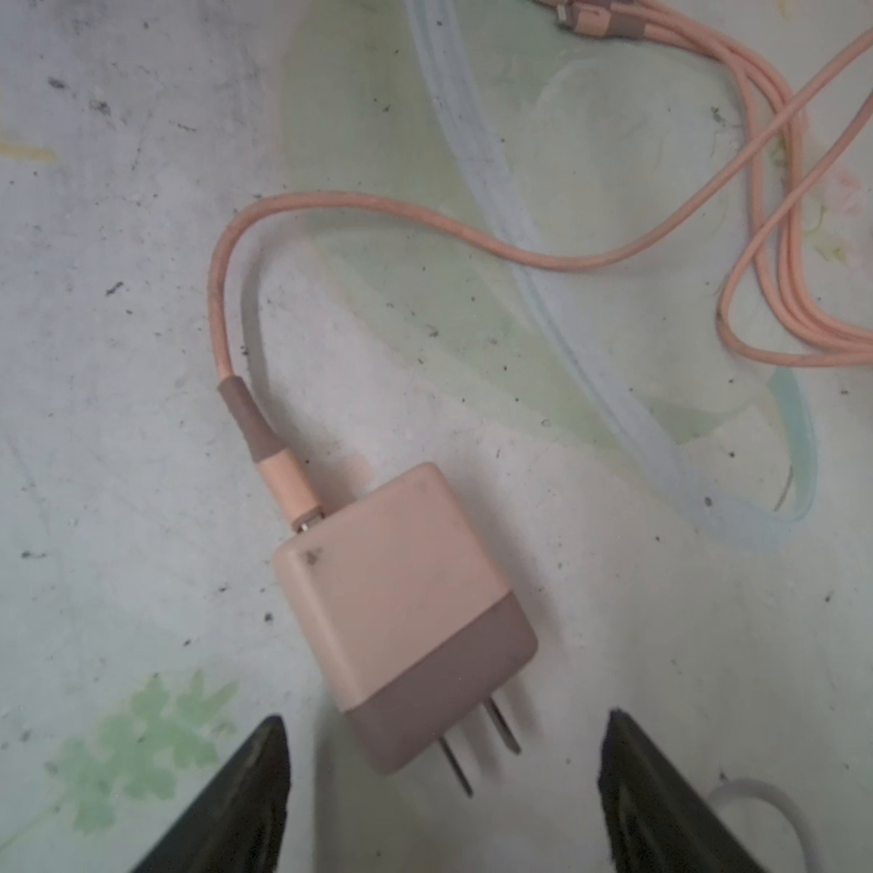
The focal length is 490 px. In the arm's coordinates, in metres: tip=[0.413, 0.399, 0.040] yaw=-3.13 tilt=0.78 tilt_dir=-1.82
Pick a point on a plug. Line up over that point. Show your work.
Plug: pixel (399, 592)
Going straight down, the gripper lands at: (439, 740)
Gap right in the image: about -0.009 m
Gap up in the image: about 0.026 m
Image right, in the arm's axes = (cos(yaw), sin(yaw)) = (cos(-3.13), sin(-3.13)) = (-1.000, -0.012)
Image up, in the arm's axes = (-sin(yaw), cos(yaw)) = (0.012, -1.000)
Move = gap right * image right + gap up * image up = -0.009 * (-1.000, -0.012) + 0.026 * (0.012, -1.000) = (0.009, -0.026) m
Target = tip + move = (0.413, 0.399) + (0.009, -0.026) = (0.422, 0.373) m
Distance to move = sqrt(0.009^2 + (-0.026)^2) = 0.028 m
Lined up to begin with (within 0.02 m)? 0.028 >= 0.02, so no
